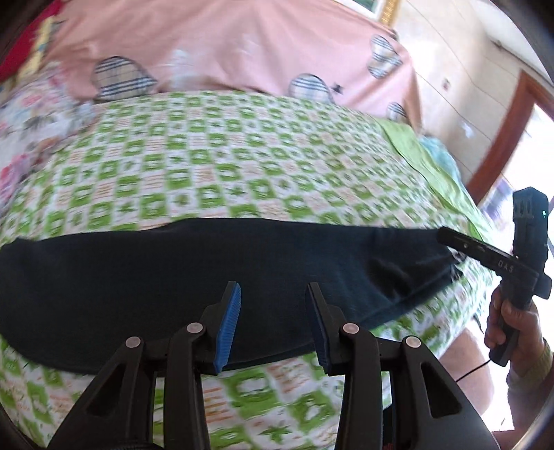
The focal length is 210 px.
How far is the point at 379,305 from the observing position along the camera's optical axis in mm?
243

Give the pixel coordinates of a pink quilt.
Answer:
[221, 45]

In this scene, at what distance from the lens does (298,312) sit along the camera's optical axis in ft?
0.70

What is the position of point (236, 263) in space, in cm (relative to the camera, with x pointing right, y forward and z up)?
(-3.9, 22.5, -3.3)

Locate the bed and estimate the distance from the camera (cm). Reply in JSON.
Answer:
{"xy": [242, 159], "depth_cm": 36.5}

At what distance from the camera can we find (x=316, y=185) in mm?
380

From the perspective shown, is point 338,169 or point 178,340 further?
point 338,169

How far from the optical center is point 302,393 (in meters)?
0.16

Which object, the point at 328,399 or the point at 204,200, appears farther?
the point at 204,200

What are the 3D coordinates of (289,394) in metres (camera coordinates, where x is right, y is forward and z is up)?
(0.016, 0.158, -0.152)

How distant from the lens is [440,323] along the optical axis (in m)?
0.23

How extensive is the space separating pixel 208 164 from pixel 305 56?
1.537ft

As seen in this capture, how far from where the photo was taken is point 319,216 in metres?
0.33

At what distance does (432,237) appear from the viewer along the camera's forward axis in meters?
0.34

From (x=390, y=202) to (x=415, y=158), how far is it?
445 mm

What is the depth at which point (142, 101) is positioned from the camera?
362 mm

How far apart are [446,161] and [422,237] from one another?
4.743 feet

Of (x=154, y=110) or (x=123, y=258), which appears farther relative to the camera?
(x=154, y=110)

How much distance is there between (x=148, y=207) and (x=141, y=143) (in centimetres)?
15.8
